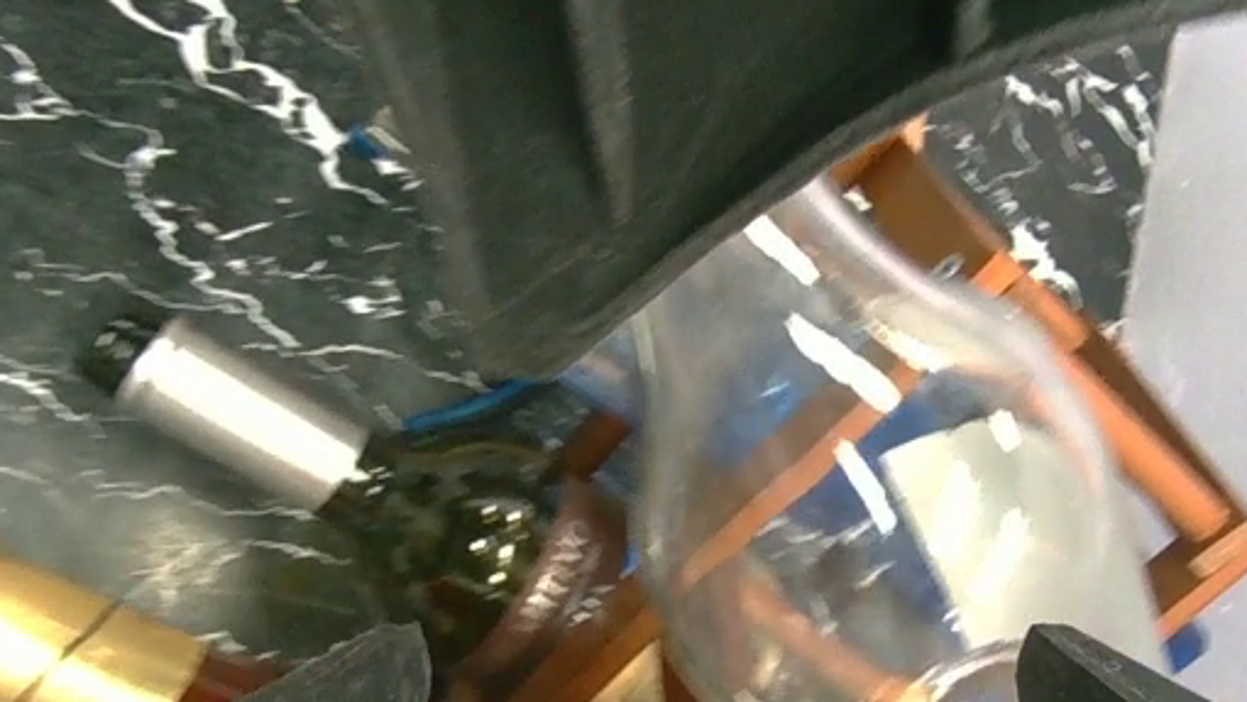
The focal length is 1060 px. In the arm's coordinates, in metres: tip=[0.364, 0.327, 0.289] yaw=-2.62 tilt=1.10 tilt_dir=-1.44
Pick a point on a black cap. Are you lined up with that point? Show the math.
Black cap: at (108, 355)
Where the gripper would land if lowered straight down: (253, 624)
Error right in the image ≈ -0.056 m
Error up in the image ≈ 0.069 m
Image right, in the arm's axes = (cos(yaw), sin(yaw)) = (cos(-2.62), sin(-2.62)) = (-0.867, -0.498)
Image up, in the arm's axes = (-sin(yaw), cos(yaw)) = (0.498, -0.867)
Move = error right × image right + error up × image up = -0.056 × (-0.867, -0.498) + 0.069 × (0.498, -0.867) = (0.083, -0.032) m
New position = tip + move = (0.364, 0.327) + (0.083, -0.032) = (0.447, 0.295) m
Length of the move = √(0.083² + (-0.032)²) = 0.089 m
Lined up (within 0.02 m)? 0.089 ≥ 0.02, so no
